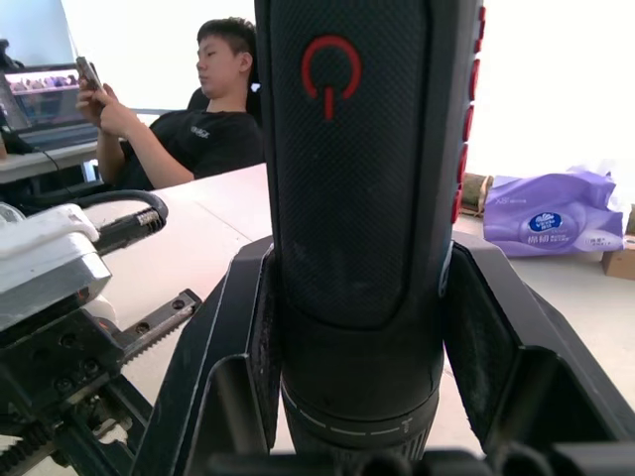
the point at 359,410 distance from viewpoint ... 7.9 centimeters
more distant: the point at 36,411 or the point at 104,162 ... the point at 104,162
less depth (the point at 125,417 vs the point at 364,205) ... the point at 364,205
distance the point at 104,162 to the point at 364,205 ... 121.8 centimeters
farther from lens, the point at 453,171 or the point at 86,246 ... the point at 86,246
